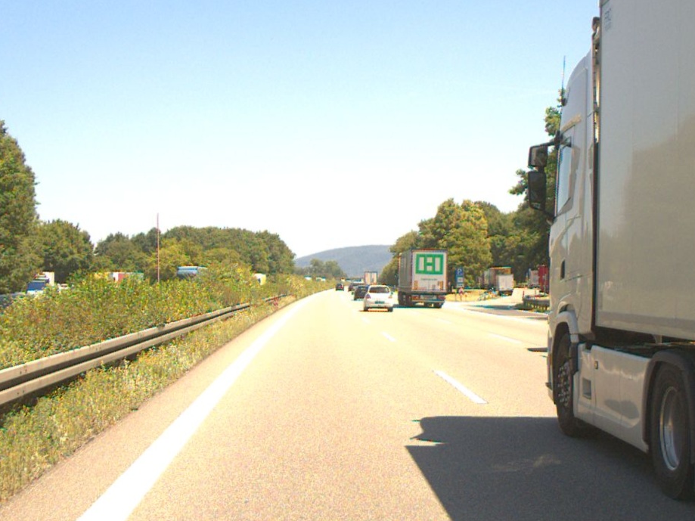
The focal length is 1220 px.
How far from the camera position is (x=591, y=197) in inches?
477

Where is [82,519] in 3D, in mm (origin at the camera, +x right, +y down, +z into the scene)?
(-1708, 1587, 7845)

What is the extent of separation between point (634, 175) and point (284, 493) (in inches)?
148

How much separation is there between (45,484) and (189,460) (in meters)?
1.58

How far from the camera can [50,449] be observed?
1088 cm

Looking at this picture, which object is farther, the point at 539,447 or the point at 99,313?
the point at 99,313

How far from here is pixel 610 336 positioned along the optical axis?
11.1 metres

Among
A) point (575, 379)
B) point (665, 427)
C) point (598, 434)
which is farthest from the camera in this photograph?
point (575, 379)

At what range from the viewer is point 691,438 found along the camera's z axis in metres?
8.57

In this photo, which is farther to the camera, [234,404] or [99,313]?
[99,313]

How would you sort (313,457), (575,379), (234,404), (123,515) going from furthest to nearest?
(234,404) → (575,379) → (313,457) → (123,515)

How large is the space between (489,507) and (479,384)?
10.6m

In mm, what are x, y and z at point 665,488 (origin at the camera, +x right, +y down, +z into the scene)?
(2426, 1665, 9327)

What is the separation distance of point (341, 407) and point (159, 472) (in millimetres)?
5266

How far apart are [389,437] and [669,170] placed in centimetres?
447

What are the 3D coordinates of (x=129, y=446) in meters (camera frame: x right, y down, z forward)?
(-2.03, 1.65, 11.35)

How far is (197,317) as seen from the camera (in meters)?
29.8

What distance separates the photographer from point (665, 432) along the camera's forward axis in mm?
9250

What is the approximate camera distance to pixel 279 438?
480 inches

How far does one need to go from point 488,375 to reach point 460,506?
12.4 meters

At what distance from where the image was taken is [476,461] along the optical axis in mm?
10584

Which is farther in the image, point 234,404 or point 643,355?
point 234,404

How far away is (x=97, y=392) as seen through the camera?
1477 cm
